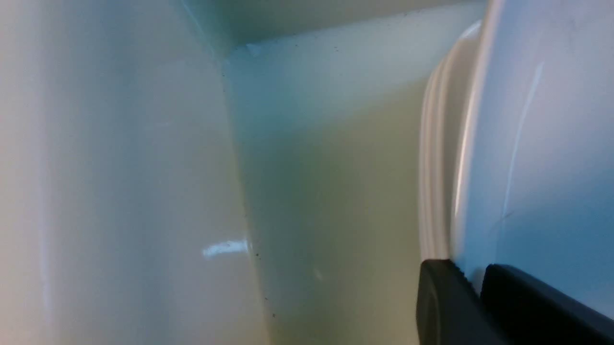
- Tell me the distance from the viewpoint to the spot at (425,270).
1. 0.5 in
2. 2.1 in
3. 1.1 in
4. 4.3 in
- 4
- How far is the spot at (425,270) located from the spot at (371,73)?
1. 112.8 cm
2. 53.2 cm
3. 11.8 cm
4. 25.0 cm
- 3
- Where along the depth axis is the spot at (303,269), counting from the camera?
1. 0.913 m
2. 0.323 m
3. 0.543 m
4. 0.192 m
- 4
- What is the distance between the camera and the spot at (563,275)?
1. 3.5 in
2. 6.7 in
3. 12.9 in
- 2
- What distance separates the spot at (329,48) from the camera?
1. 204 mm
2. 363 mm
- 1
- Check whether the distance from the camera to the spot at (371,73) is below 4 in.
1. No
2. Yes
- 1
